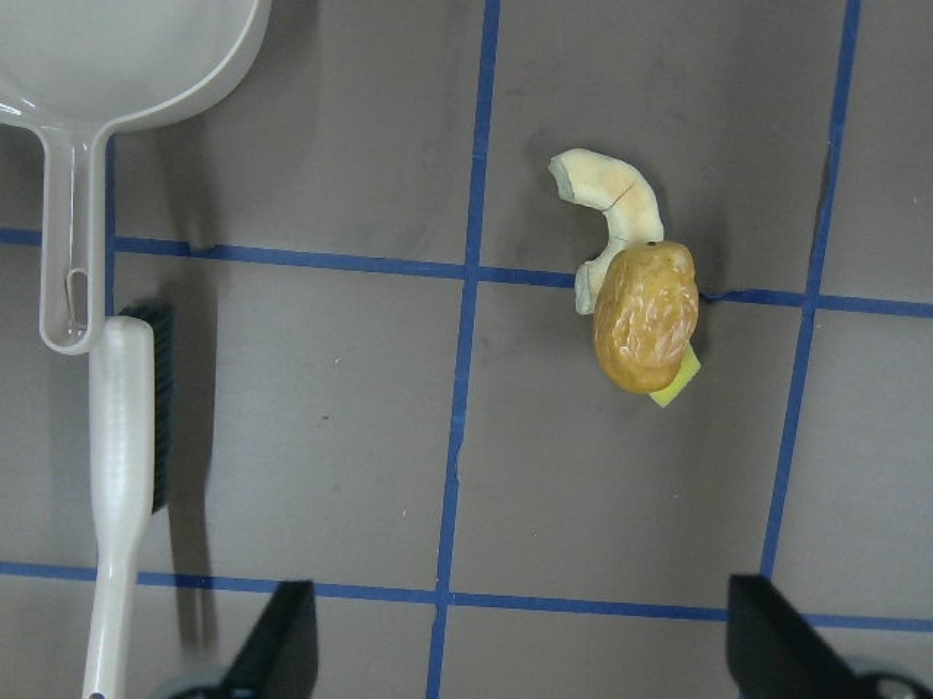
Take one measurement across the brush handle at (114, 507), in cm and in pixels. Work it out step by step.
Real size ≈ 3.4 cm
Edges: (94, 507), (150, 509)
Size in pixels = √((150 - 94)² + (509 - 507)²) = 56 px
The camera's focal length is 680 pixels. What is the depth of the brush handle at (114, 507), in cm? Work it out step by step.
Distance from the camera = focal length · real size / size in pixels = 680 · 3.4 / 56 = 41.3 cm
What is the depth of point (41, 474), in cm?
46.9
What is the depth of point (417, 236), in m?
0.452
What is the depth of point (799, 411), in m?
0.479
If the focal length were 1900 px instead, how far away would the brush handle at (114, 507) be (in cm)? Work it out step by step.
Distance from the camera = focal length · real size / size in pixels = 1900 · 3.4 / 56 = 115.4 cm
